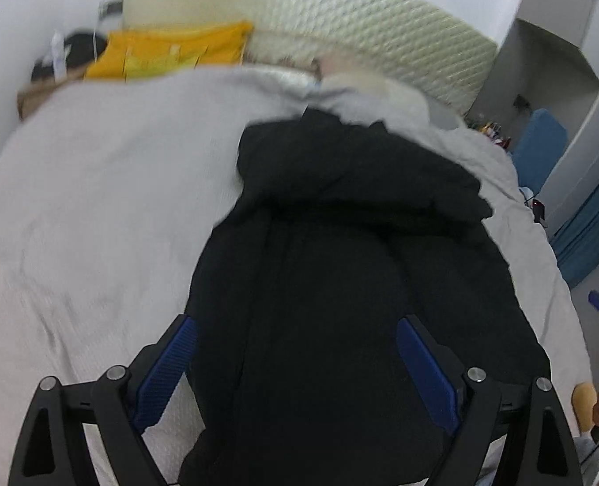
**Question:** The yellow pillow near (x=170, y=54) is how far from the camera (mm)?
**Answer:** 697

**Question:** Is the grey bedspread near (x=91, y=208) further away from the camera than the quilted cream headboard near (x=342, y=14)? (yes/no)
**Answer:** no

**Question:** Tell me: the large black padded jacket near (x=342, y=288) or pixel (x=312, y=204), which is nearer the camera?
**Answer:** large black padded jacket near (x=342, y=288)

**Question:** what depth is pixel (x=135, y=232) at
Answer in mm.
**Answer:** 333

**Question:** Seen from the camera, which is farther off, pixel (x=355, y=367) or pixel (x=506, y=128)?
**Answer:** pixel (x=506, y=128)

**Question:** What distance is pixel (x=379, y=118) from the camera at (mm)?
**Answer:** 676

**Question:** How far is pixel (x=192, y=293) from where the picture was taken (mm)?
**Answer:** 248

**Question:** Please compute the straight-line distance between the quilted cream headboard near (x=342, y=14) and the grey bedspread near (x=91, y=208). Answer in mm.
**Answer:** 1099

